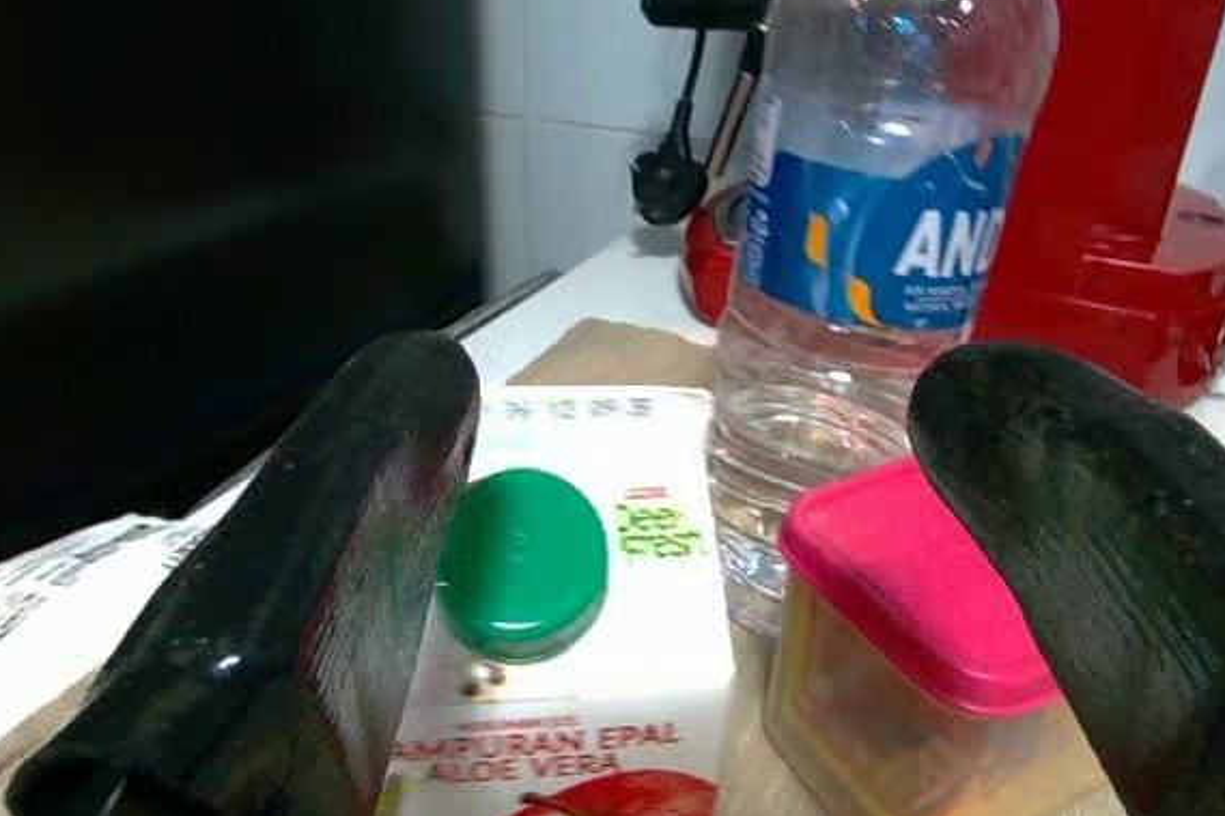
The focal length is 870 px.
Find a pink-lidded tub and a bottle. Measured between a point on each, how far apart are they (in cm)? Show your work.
Pink-lidded tub: pixel (890, 692), depth ≈ 16.5 cm
Bottle: pixel (885, 197), depth ≈ 17.5 cm
Difference in the image plane ≈ 9.6 cm
Depth difference = 17.5 - 16.5 = 1.0 cm
Distance = √(difference in the image plane² + depth difference²) = √(9.6² + 1.0²) = 9.7 cm
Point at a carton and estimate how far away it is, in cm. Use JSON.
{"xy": [524, 563], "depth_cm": 12.8}
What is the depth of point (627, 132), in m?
0.64
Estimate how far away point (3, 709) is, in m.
0.20
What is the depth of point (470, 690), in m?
0.12
